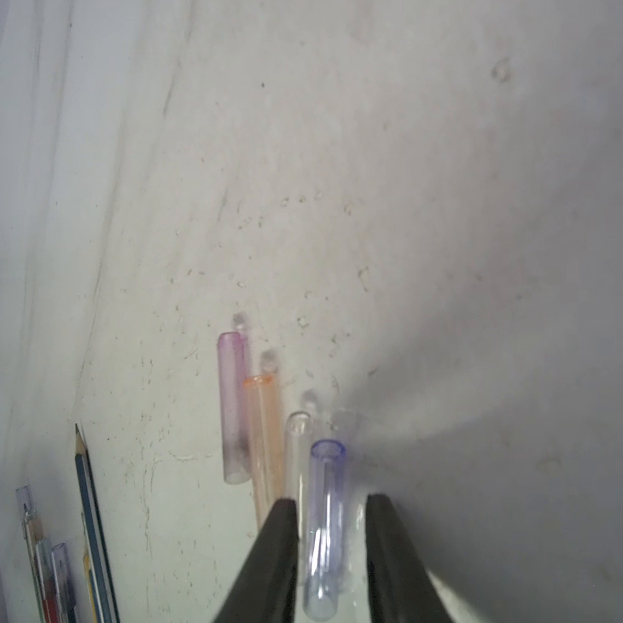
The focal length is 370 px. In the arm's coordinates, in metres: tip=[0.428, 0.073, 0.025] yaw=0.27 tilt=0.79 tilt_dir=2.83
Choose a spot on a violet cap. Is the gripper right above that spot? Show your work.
Violet cap: pixel (321, 562)
Where the gripper would land: (351, 501)
Gap right in the image ~ -0.009 m
Gap up in the image ~ -0.018 m
Image right, in the arm's axes = (cos(yaw), sin(yaw)) = (cos(0.27), sin(0.27)) = (0.964, 0.267)
Image up, in the arm's axes = (-sin(yaw), cos(yaw)) = (-0.267, 0.964)
Move = gap right * image right + gap up * image up = -0.009 * (0.964, 0.267) + (-0.018) * (-0.267, 0.964) = (-0.004, -0.020) m
New position = tip + move = (0.428, 0.073) + (-0.004, -0.020) = (0.424, 0.053) m
Length of the move = sqrt((-0.004)**2 + (-0.020)**2) = 0.02040 m
Lined up (within 0.02 m)? 0.02040 >= 0.02, so no
